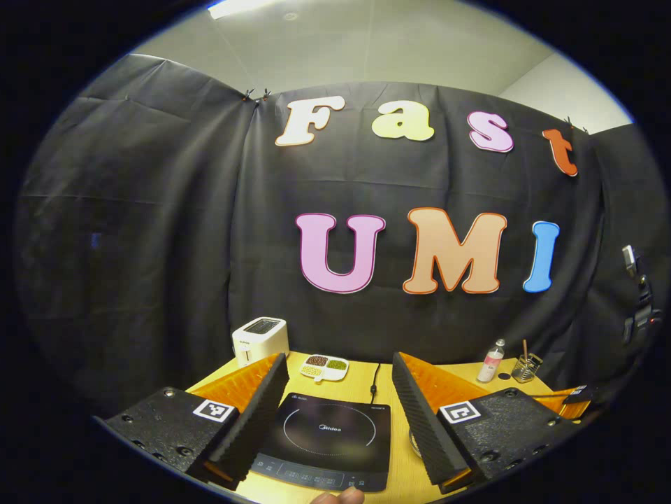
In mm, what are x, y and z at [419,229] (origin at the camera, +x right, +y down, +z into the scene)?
(252, -77, 639)

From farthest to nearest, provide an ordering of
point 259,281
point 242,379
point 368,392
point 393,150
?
1. point 259,281
2. point 393,150
3. point 368,392
4. point 242,379

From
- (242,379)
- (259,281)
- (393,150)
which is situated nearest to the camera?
(242,379)

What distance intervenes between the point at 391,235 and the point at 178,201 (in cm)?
71.9

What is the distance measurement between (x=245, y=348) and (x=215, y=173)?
70.8cm

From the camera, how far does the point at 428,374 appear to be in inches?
4.18

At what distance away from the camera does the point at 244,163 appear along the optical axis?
0.822 metres

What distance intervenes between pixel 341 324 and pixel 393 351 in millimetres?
219

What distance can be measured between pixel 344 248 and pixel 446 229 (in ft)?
1.080

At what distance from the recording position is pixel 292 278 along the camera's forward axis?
0.774 metres

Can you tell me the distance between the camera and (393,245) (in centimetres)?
67.6

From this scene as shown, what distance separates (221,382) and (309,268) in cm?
66.0

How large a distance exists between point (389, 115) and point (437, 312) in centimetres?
80.6

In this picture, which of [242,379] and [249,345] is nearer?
[242,379]

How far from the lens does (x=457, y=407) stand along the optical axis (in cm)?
6.1

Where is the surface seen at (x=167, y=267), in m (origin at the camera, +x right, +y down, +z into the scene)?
(-0.543, 0.054, 0.570)

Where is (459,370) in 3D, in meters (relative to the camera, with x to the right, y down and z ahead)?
(0.446, 0.486, 0.609)

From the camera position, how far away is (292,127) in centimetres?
76.1

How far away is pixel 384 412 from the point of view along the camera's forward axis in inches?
15.60

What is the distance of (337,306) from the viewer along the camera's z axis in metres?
0.738

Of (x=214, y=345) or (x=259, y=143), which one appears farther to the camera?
(x=259, y=143)

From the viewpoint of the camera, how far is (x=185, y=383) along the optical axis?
0.548m

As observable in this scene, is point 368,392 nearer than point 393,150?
Yes
